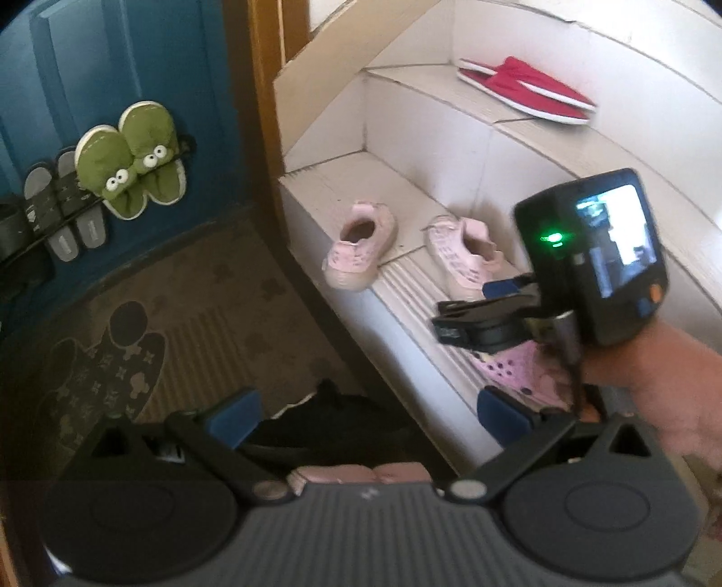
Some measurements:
| camera-to-spot at pixel <396, 71> distance (cm) | 49.5 |
| distance from camera to the spot at pixel <369, 69> (cm) | 49.9 |
| the spot at pixel <270, 383> z-depth (cm) | 52.2 |
| the spot at pixel <645, 211> range from camera (cm) | 12.7 |
